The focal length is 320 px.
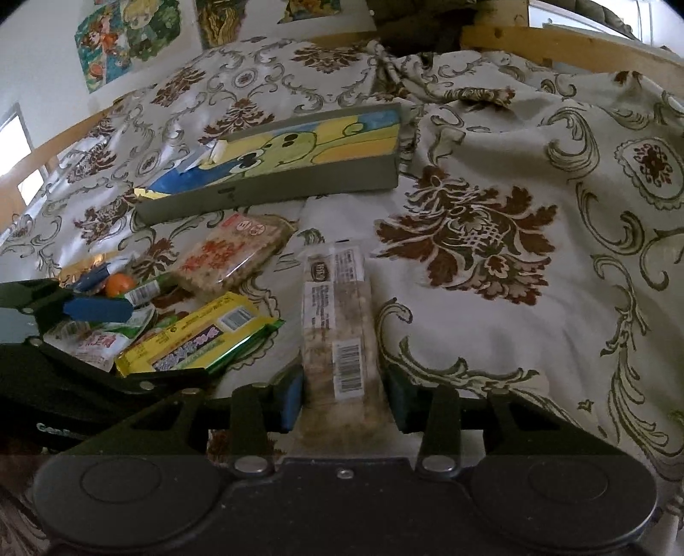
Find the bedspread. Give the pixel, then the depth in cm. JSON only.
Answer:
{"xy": [513, 342], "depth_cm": 16.2}

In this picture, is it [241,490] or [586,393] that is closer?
[241,490]

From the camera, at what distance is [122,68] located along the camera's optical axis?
2.615 ft

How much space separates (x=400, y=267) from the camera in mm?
228

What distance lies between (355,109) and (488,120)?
0.230 metres

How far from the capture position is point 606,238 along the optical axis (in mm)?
196

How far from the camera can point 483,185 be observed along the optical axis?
28.6cm

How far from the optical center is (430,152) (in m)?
0.326

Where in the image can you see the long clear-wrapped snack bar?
(338, 321)

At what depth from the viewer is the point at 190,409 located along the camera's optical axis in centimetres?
7.4

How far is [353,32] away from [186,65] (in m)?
0.628

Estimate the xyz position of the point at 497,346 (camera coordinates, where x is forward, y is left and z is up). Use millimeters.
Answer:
(164, -85, -28)

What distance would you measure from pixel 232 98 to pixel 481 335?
0.721m

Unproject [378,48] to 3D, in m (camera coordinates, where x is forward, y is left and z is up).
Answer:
(0.688, -0.088, 0.682)

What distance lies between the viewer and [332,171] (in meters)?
0.295

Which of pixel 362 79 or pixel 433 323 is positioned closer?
pixel 433 323

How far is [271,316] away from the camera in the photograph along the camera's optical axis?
22.3 centimetres

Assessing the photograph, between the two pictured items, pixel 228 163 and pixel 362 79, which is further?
pixel 362 79

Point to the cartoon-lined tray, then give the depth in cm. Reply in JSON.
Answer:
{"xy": [274, 188], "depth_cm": 31.6}

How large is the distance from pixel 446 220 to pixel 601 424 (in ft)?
0.663
